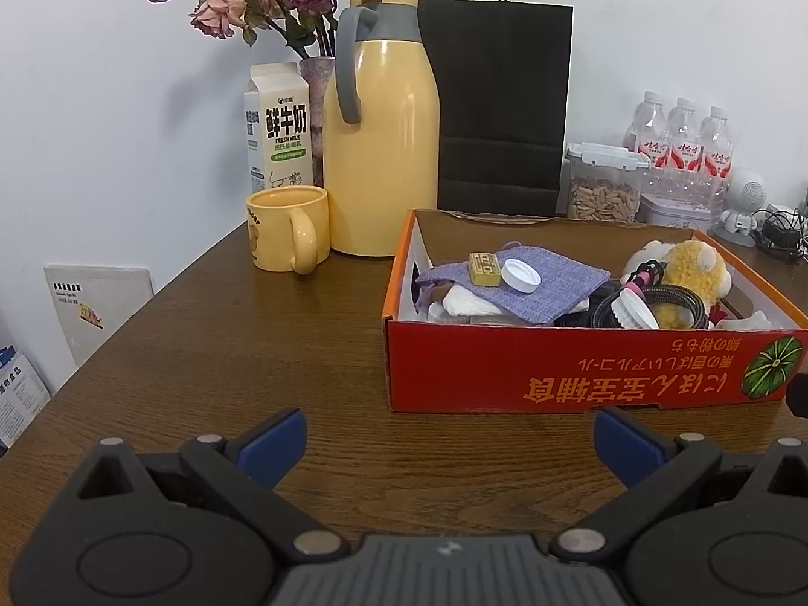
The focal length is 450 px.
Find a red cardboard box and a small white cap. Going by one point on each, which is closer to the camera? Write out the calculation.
Red cardboard box: pixel (455, 369), depth ≈ 27.0 cm
Small white cap: pixel (519, 276), depth ≈ 32.5 cm
Compare the depths: 27.0 < 32.5
Closer: red cardboard box
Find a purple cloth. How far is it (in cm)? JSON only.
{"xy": [569, 281], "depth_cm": 34.0}
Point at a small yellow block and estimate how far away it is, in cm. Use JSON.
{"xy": [482, 265], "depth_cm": 34.2}
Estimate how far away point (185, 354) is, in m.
0.330
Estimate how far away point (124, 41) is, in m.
0.604
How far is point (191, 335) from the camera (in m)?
0.357
